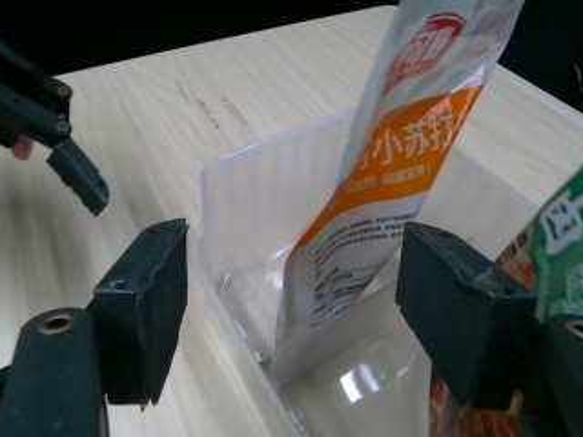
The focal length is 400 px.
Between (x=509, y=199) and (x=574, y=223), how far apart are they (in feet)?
0.251

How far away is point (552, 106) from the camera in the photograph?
424mm

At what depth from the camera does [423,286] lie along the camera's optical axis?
91mm

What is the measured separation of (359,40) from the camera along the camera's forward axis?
0.481 meters

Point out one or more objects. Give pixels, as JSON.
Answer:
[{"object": "clear plastic box", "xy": [252, 199]}]

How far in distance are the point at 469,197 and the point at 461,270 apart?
0.509 feet

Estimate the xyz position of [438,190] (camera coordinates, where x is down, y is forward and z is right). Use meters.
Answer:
(-0.016, 0.235, 0.083)

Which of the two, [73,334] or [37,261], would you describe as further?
[37,261]

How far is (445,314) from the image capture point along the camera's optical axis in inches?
3.25

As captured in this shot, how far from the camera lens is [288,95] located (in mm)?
397

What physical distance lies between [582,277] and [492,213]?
0.097m

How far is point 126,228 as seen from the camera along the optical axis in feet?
0.907

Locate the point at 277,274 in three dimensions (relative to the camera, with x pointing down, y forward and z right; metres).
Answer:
(0.037, 0.263, -0.010)

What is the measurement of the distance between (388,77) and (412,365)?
6.71 inches

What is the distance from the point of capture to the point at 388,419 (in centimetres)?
21.3

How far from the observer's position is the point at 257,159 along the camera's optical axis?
211mm

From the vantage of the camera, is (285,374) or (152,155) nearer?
(285,374)

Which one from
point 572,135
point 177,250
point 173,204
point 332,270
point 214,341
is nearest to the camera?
point 177,250
